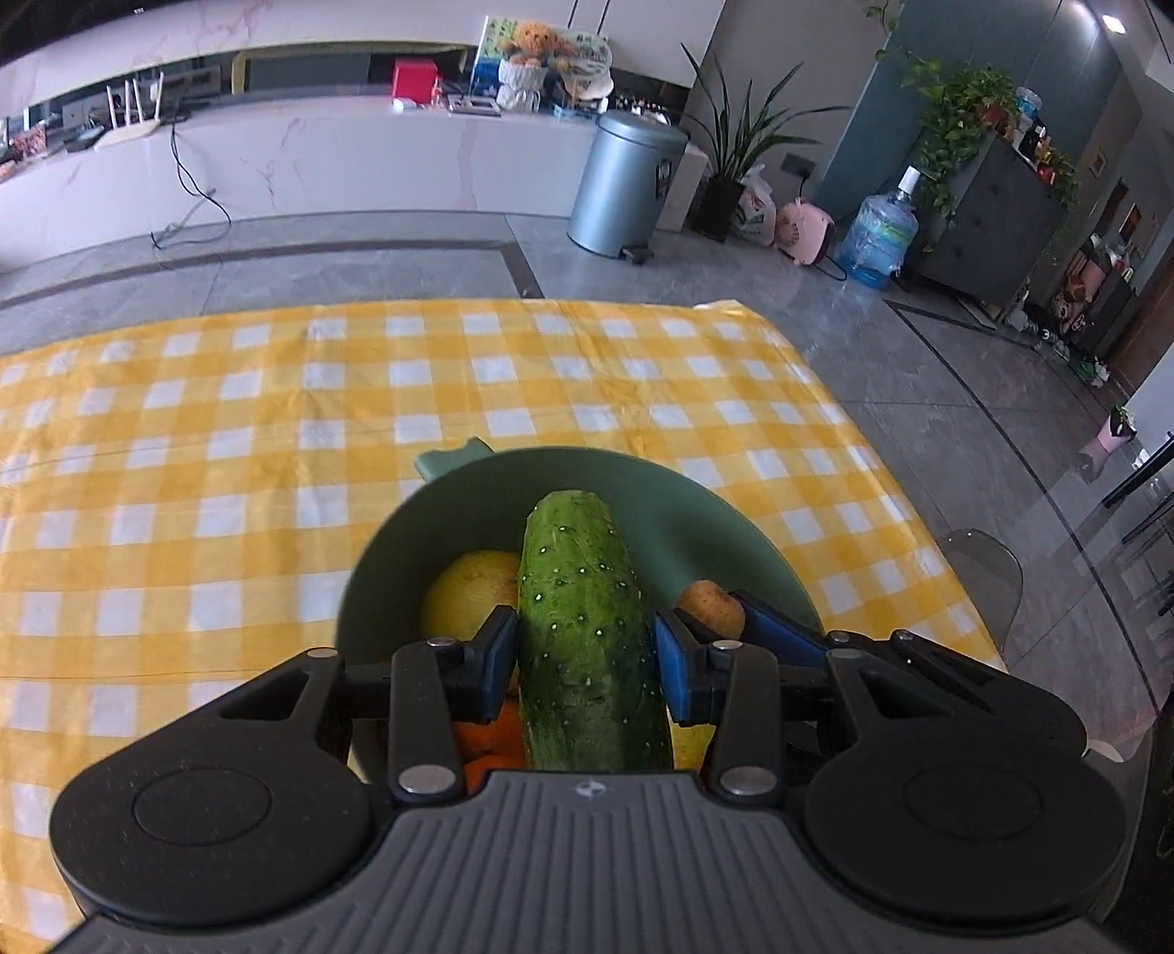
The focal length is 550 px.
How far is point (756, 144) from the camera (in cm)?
156.9
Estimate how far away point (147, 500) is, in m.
0.249
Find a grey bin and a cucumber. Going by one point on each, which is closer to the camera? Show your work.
Grey bin: at (633, 160), depth ≈ 124.0 cm
Cucumber: at (593, 704), depth ≈ 12.2 cm
Comparison: 12.2 < 124.0
Closer: cucumber
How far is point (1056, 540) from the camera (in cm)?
128.4
